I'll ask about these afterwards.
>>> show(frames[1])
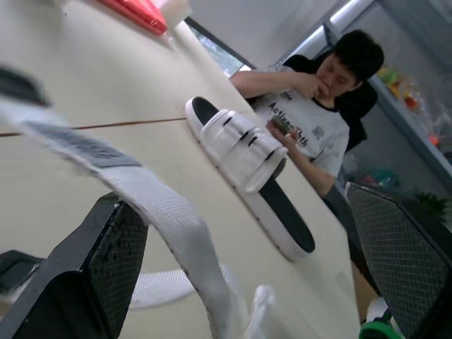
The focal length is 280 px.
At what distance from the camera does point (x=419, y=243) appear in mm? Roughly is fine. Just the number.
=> 65
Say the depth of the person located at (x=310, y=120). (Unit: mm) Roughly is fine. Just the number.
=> 1069
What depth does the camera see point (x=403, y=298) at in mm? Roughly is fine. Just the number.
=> 70
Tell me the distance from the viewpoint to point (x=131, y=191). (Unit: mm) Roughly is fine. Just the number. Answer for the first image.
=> 73
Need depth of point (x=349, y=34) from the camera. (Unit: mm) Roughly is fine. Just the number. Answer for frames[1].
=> 947
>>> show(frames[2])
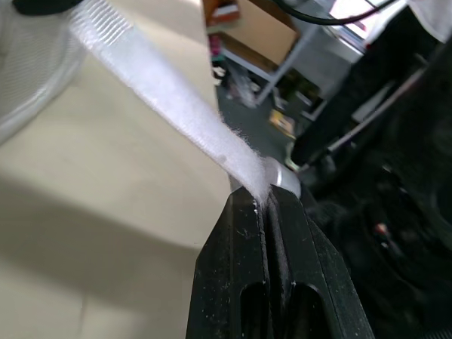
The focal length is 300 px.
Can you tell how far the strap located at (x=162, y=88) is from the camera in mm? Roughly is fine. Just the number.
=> 75
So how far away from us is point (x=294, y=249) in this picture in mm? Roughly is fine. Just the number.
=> 65
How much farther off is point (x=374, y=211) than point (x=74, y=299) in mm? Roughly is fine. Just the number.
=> 122
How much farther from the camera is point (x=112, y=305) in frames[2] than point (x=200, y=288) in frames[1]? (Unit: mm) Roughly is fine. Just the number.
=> 24
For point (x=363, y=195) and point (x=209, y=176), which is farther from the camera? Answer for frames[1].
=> point (x=209, y=176)
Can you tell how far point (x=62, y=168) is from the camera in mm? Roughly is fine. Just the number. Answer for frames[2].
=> 121
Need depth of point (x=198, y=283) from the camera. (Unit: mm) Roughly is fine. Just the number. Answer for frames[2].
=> 62
